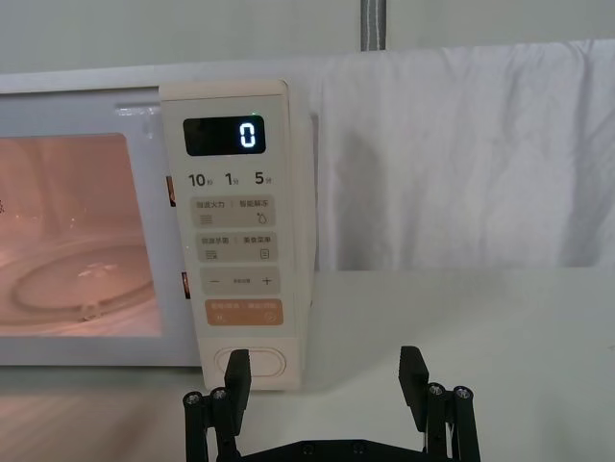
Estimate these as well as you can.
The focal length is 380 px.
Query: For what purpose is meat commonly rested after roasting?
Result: Meat is commonly rested after roasting so that it retains more of its juices when carved.
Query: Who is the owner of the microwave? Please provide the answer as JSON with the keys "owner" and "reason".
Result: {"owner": null, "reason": "The photo does not show who owns the microwave."}
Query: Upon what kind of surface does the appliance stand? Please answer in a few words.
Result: A smooth, pale surface
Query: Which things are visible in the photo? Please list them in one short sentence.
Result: A microwave oven with its door open, a white cloth and a black two-fingered gripper are visible.
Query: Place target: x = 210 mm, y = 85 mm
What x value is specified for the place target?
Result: The x value specified for the place target is 210 mm.
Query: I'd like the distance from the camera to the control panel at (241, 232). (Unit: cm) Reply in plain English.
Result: The control panel at (241, 232) is at a depth of 26.7 centimeters.
